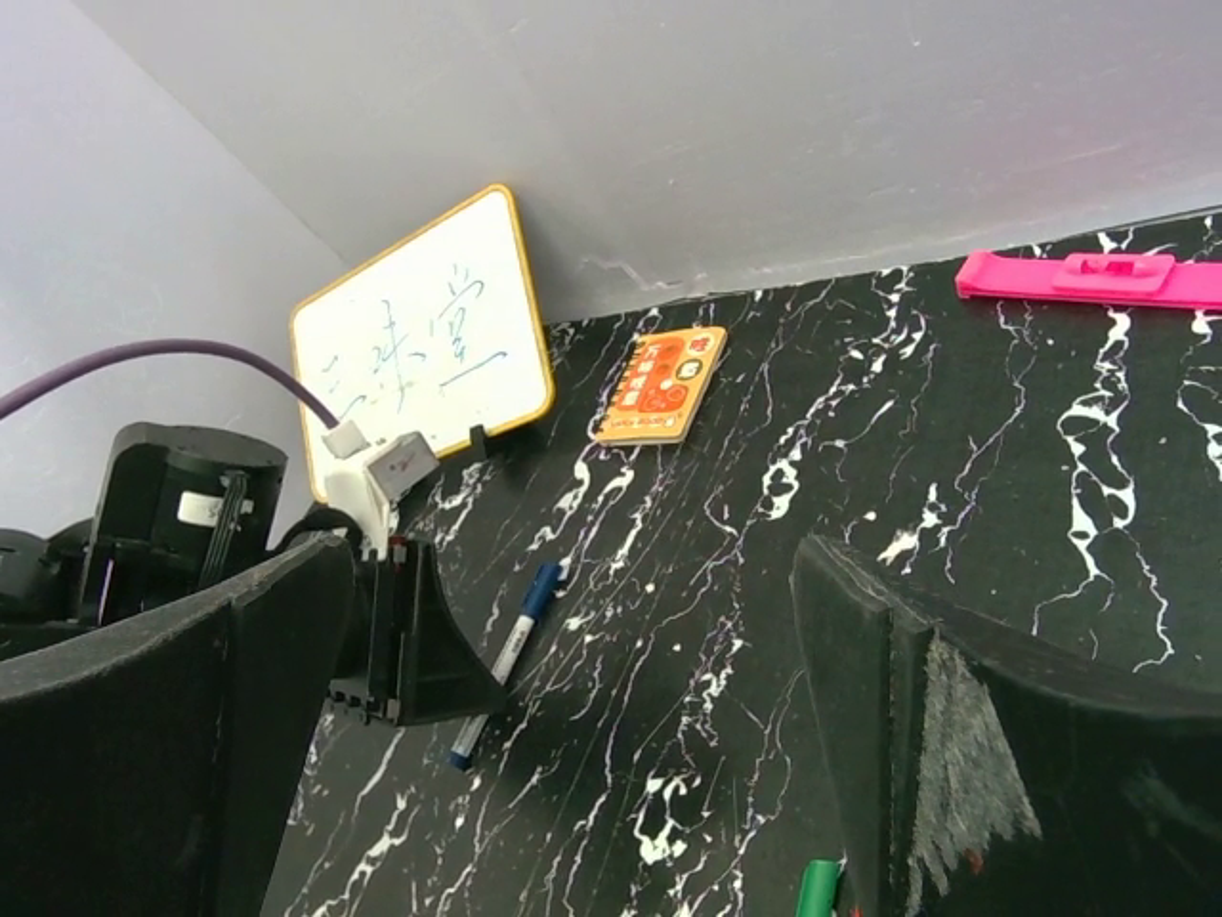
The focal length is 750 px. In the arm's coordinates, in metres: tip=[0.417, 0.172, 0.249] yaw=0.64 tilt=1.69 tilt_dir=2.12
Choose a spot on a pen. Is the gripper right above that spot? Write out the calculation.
Pen: pixel (545, 583)
Going straight down, the gripper lands at: (933, 884)
Offset right in the image ≈ -0.181 m
Offset up in the image ≈ 0.219 m
Image right, in the arm's axes = (cos(yaw), sin(yaw)) = (cos(0.64), sin(0.64)) = (0.802, 0.597)
Image up, in the arm's axes = (-sin(yaw), cos(yaw)) = (-0.597, 0.802)
Move = offset right × image right + offset up × image up = -0.181 × (0.802, 0.597) + 0.219 × (-0.597, 0.802) = (-0.276, 0.068) m
New position = tip + move = (0.417, 0.172) + (-0.276, 0.068) = (0.141, 0.240) m
Length of the move = √((-0.276)² + 0.068²) = 0.284 m
Lined up (within 0.02 m)? 0.284 ≥ 0.02, so no
